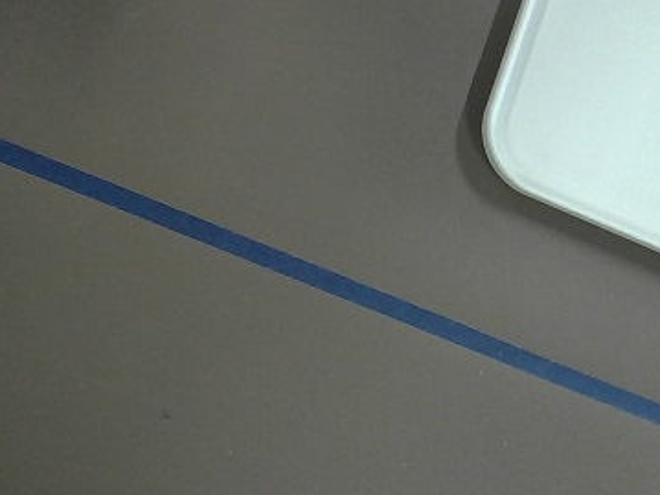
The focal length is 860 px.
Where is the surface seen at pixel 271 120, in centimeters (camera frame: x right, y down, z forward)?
(-2.8, -6.0, 40.2)

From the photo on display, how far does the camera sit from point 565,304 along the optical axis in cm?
43.0

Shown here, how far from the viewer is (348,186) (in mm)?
408

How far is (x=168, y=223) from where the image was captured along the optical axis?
386 mm

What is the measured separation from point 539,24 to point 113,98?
8.50 inches

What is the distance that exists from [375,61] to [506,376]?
165 mm

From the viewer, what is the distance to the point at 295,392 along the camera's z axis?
394 millimetres

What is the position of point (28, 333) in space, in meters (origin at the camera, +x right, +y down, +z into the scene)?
(-0.132, 0.038, 0.367)

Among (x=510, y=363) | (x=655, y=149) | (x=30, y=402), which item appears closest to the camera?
(x=30, y=402)

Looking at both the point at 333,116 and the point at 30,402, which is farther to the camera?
the point at 333,116

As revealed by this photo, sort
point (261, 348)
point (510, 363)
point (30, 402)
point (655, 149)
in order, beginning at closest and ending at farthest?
1. point (30, 402)
2. point (261, 348)
3. point (510, 363)
4. point (655, 149)

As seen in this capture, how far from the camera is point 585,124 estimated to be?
439 millimetres

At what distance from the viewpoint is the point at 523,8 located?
435mm

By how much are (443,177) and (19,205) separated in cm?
20.0

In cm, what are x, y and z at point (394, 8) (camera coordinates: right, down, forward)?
(3.1, -11.8, 42.2)

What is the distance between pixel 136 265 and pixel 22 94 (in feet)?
0.303

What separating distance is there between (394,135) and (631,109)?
127 millimetres

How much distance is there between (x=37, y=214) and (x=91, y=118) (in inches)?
1.95

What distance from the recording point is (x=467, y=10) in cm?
43.1

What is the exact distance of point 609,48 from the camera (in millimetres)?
446

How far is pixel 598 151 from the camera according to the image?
43.9 cm

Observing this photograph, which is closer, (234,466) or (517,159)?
(234,466)
